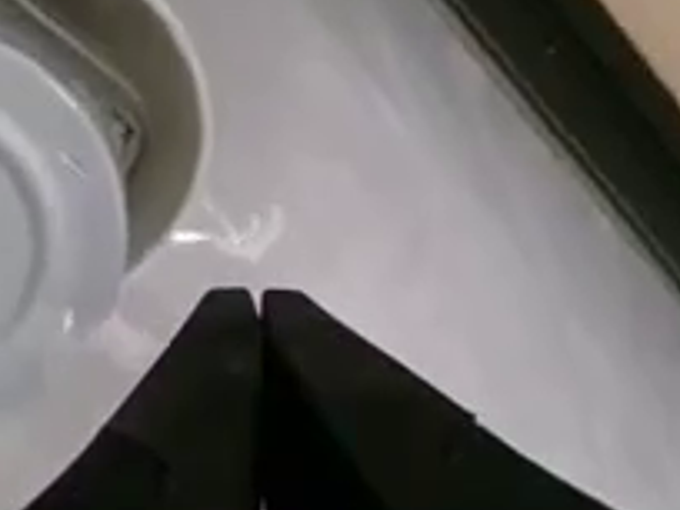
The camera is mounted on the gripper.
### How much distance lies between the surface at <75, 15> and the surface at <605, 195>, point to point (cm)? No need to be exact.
Somewhere around 12 centimetres.

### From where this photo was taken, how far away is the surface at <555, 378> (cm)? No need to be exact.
Depth: 27 centimetres.

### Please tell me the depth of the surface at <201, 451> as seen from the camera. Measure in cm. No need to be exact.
Roughly 7 centimetres from the viewpoint.

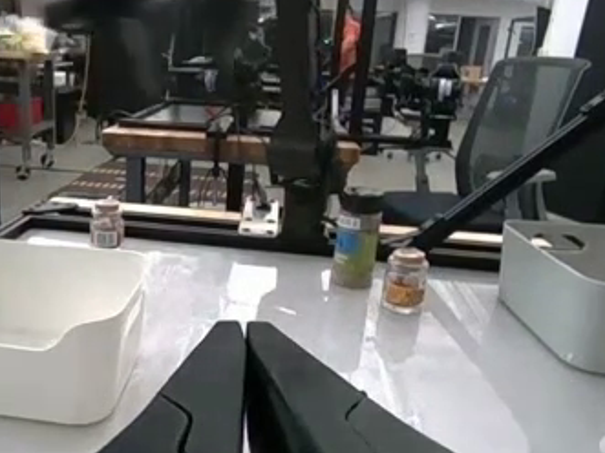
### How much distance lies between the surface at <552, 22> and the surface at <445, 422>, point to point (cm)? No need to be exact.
Somewhere around 408 centimetres.

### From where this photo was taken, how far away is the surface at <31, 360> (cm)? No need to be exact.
Depth: 34 centimetres.

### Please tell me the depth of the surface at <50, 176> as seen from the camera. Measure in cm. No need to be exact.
Roughly 442 centimetres from the viewpoint.

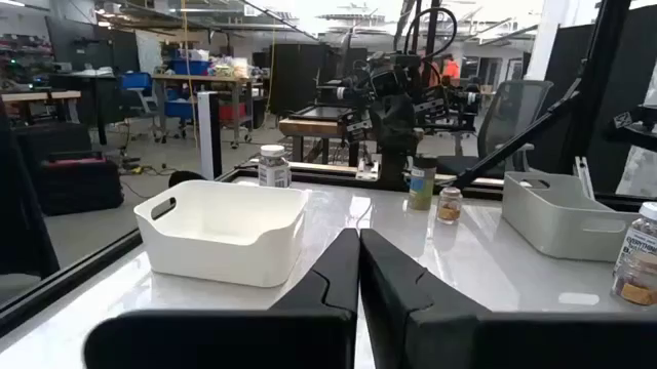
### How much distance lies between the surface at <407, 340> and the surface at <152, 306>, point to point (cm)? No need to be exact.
Somewhere around 37 centimetres.

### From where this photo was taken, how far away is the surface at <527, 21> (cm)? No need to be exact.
Depth: 359 centimetres.

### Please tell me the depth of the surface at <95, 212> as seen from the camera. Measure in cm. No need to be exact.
Roughly 258 centimetres from the viewpoint.

